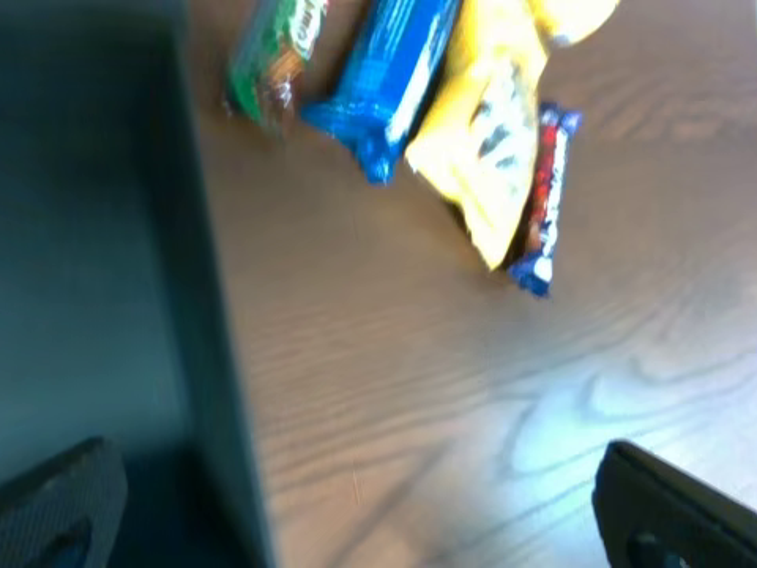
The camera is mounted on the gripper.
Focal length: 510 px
Question: Do we move right or left to line up with the glossy blue packet at (535, 239)?
Answer: right

Question: Please tell me the depth of the glossy blue packet at (535, 239) as seen from the camera. Give it in cm.
Answer: 32.7 cm

